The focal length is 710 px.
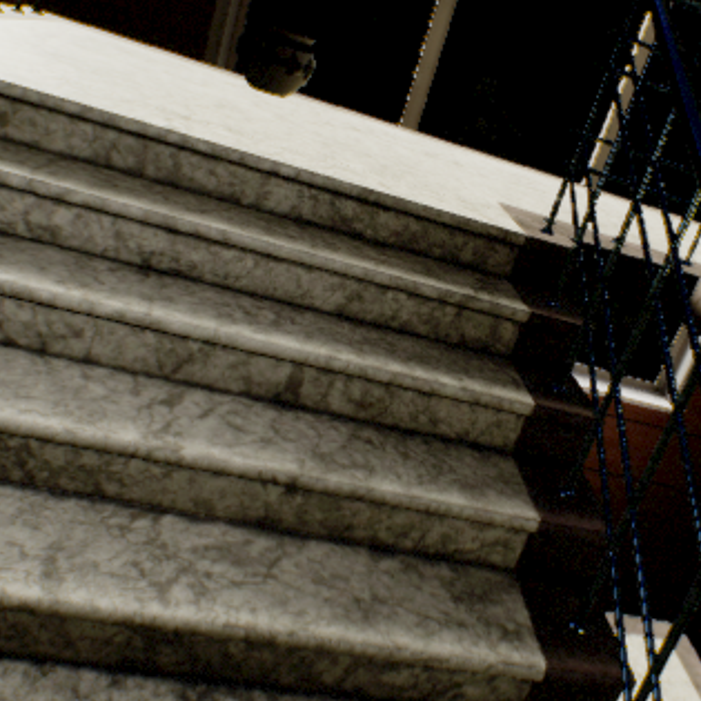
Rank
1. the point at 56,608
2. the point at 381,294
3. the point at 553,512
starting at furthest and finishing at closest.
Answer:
1. the point at 381,294
2. the point at 553,512
3. the point at 56,608

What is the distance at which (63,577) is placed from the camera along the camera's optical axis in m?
1.52

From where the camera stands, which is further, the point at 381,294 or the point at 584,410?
the point at 381,294

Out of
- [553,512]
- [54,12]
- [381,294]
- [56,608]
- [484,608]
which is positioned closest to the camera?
[56,608]

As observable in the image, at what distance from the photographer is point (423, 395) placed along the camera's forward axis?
6.53 feet

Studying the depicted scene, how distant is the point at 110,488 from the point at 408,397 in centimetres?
77

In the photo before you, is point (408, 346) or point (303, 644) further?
point (408, 346)

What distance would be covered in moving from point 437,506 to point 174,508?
62 cm

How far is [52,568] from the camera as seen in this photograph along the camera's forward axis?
1533mm

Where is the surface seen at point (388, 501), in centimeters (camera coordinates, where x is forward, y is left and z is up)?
(174, -10, -36)

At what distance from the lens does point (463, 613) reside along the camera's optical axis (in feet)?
5.54

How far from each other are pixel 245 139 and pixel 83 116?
1.65 feet

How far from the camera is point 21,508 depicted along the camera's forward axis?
166cm

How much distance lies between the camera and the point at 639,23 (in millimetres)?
4417

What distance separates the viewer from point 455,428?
2.04 m

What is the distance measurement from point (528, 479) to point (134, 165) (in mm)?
1525

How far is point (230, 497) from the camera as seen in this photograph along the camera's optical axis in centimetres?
176

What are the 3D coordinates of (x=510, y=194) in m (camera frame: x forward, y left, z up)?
(3.17, -0.75, 0.73)

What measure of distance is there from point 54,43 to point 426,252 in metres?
1.99

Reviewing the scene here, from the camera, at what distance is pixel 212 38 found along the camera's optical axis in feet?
14.1

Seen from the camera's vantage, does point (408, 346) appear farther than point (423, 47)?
No

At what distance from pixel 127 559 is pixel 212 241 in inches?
35.4

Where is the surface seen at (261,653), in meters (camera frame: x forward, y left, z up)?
(1.57, 0.17, -0.62)
